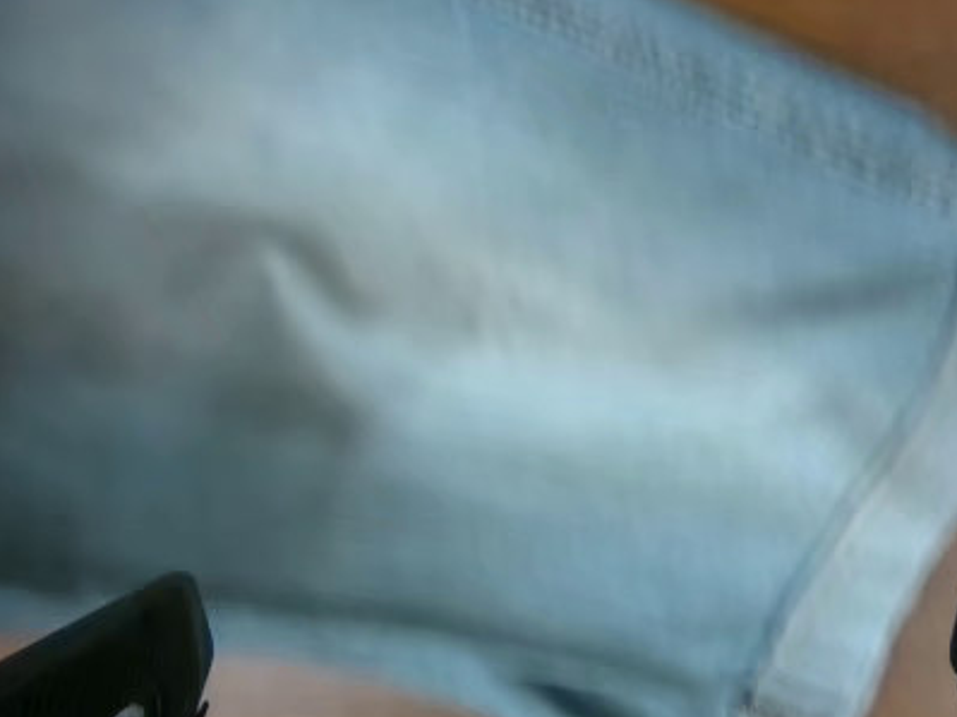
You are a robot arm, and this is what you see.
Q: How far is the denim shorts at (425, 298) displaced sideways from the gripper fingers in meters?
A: Estimate: 0.057 meters left.
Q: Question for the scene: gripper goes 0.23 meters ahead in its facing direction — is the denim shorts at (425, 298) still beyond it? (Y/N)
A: N.
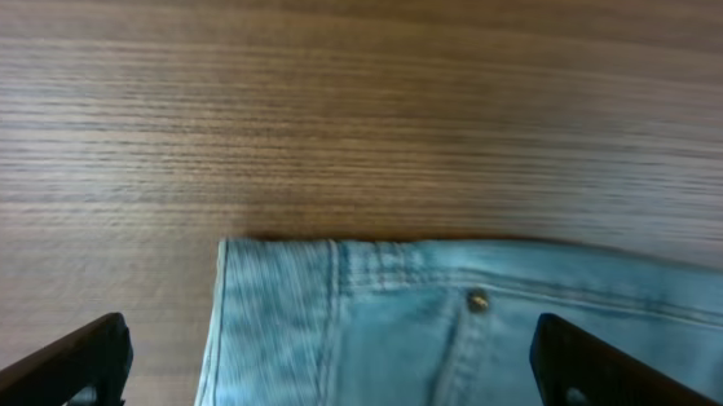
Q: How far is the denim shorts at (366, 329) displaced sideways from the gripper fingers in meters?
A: Estimate: 0.014 meters right.
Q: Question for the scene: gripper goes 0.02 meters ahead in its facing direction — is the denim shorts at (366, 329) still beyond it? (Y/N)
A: Y.
